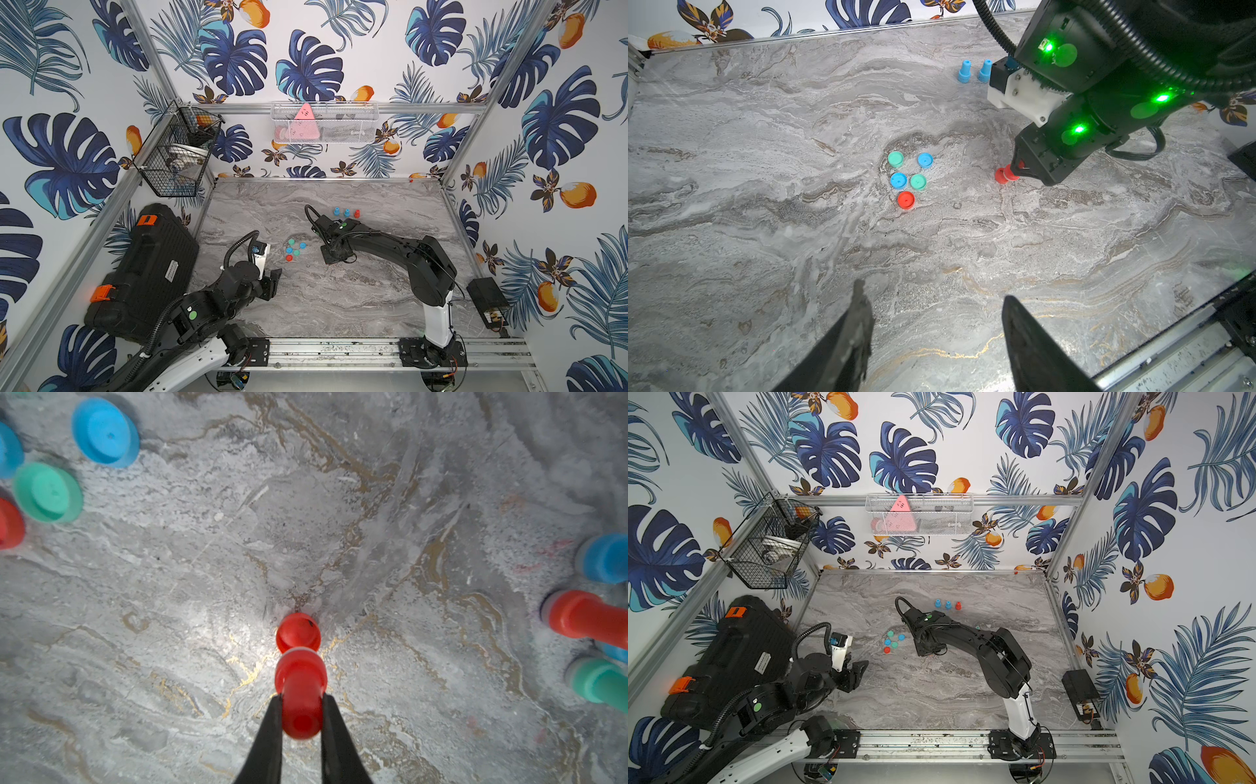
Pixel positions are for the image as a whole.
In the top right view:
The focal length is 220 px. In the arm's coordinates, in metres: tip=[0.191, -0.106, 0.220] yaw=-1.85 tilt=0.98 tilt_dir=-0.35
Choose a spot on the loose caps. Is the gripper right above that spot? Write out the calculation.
Loose caps: pixel (898, 180)
Going straight down, the gripper lands at: (919, 313)
Offset right in the picture ≈ -0.040 m
Offset up in the picture ≈ 0.176 m
Picture right, in the arm's axes = (cos(yaw), sin(yaw)) = (cos(-1.85), sin(-1.85)) = (-0.276, -0.961)
Picture up, in the arm's axes = (-sin(yaw), cos(yaw)) = (0.961, -0.276)
Move = offset right × picture right + offset up × picture up = -0.040 × (-0.276, -0.961) + 0.176 × (0.961, -0.276) = (0.180, -0.010) m
Goal = tip + move = (0.191, -0.106) + (0.180, -0.010) = (0.371, -0.116) m
Length of the move = √(0.180² + (-0.010)²) = 0.180 m
Lined up (within 0.02 m)? 0.180 ≥ 0.02, so no
